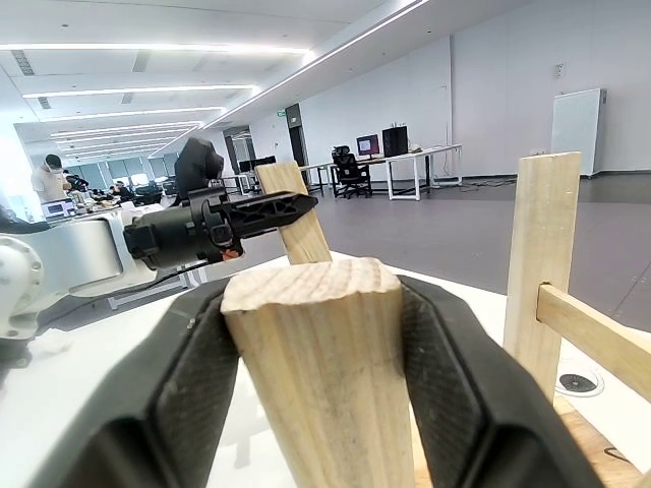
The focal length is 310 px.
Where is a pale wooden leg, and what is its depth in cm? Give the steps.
Position in the image: (315, 327)
Edges: (254, 382), (401, 372)
Size in pixels = √((401 - 254)² + (382 - 372)²) = 147 px
Physical size ≈ 4.1 cm
Distance = focal length × physical size / size in pixels = 310 × 4.1 / 147 = 8.6 cm
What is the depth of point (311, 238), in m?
0.267
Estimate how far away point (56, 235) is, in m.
0.216
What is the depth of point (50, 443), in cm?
33.3
